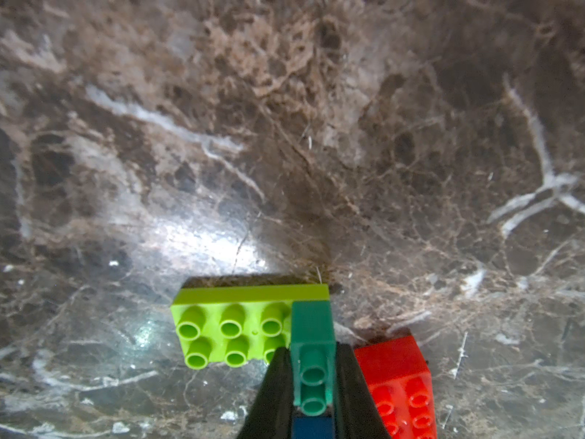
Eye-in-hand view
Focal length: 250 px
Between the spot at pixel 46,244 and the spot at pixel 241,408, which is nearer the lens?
the spot at pixel 46,244

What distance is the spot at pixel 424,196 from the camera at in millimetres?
91 millimetres

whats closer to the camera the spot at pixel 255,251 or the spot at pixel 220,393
the spot at pixel 255,251

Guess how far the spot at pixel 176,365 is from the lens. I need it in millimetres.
130 millimetres

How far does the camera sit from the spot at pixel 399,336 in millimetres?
121 millimetres

